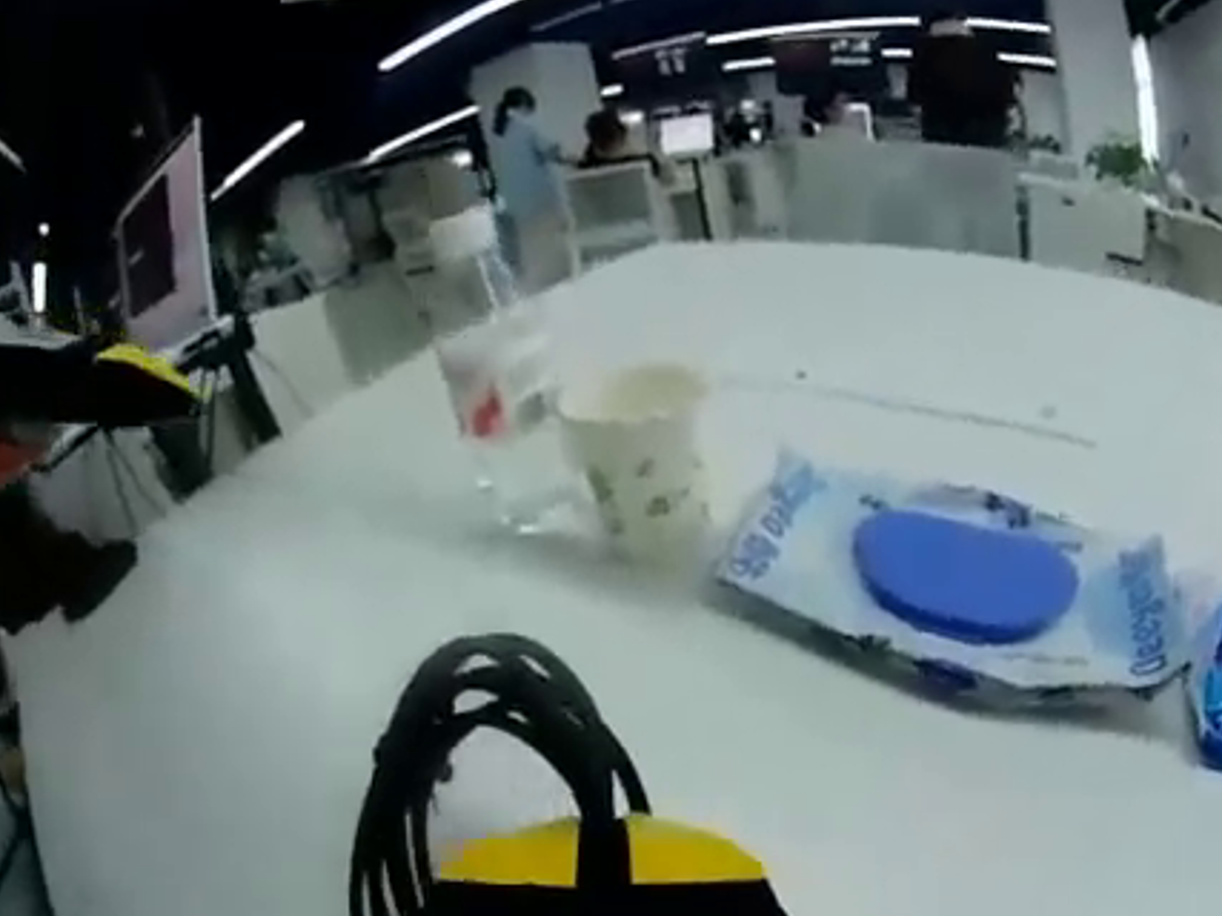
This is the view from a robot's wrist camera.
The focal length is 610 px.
How long is the cup, measured along its longest visible side? I need it in millimeters. No need to be exact.
94 mm
I'm curious how wide the cup is. I need it in millimeters. No need to be exact.
56 mm
The cup — depth? I need it in millimeters. No need to be exact.
249 mm
